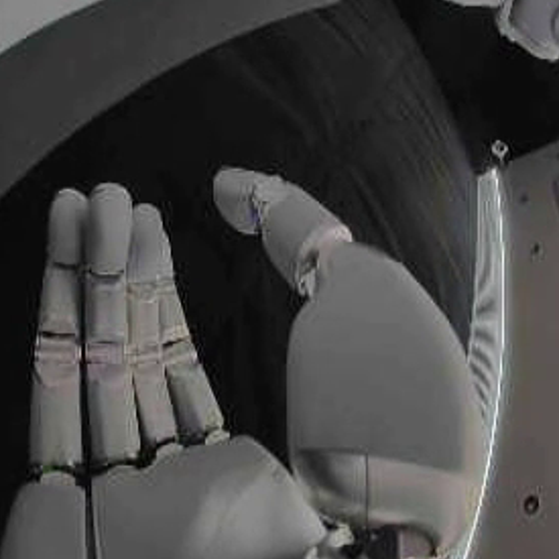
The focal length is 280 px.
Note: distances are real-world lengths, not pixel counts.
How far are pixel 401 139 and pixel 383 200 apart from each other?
1.650 ft

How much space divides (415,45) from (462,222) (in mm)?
1475

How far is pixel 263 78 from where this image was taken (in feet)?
2.708

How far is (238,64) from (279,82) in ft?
0.519

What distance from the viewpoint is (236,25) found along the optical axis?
0.348m

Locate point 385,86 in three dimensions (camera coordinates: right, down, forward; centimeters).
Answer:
(65.6, -90.2, 143.7)

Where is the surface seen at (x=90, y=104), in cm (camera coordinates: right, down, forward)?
(-18.6, -14.6, 21.3)

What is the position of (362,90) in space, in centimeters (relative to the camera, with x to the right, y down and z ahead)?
(44.0, -74.8, 123.8)

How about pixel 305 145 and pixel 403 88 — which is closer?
pixel 305 145

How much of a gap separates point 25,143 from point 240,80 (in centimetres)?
73.2

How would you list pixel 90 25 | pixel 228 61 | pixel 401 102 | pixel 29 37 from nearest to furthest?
pixel 29 37
pixel 90 25
pixel 228 61
pixel 401 102

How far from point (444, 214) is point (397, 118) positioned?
0.552m

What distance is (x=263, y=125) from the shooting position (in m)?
0.778

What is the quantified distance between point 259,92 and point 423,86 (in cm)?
191.1

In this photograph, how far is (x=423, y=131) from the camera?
5.452 ft

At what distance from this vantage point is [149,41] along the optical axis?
21.7 cm

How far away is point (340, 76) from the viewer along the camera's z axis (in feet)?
3.732

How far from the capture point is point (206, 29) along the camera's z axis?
0.291 metres

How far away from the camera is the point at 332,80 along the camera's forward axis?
1.081 m

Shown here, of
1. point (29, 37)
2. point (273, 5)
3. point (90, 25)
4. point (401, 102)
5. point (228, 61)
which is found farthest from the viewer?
point (401, 102)

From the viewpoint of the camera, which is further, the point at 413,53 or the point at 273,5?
the point at 413,53

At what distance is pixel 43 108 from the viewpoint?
154mm

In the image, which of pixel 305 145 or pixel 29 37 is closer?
pixel 29 37
